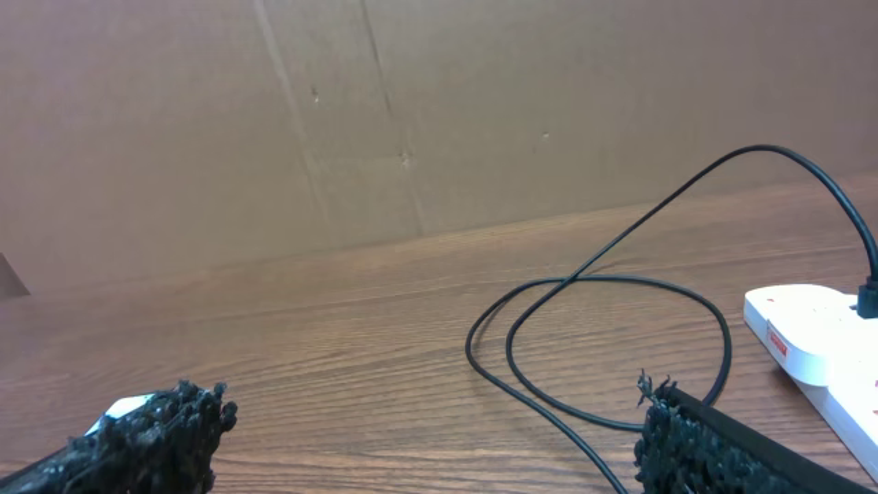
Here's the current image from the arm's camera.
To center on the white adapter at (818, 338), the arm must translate right.
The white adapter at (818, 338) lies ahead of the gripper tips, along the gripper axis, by 0.155 m.
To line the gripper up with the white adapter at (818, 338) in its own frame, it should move 0.237 m to the right and 0.095 m down.
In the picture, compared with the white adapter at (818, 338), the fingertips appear lower.
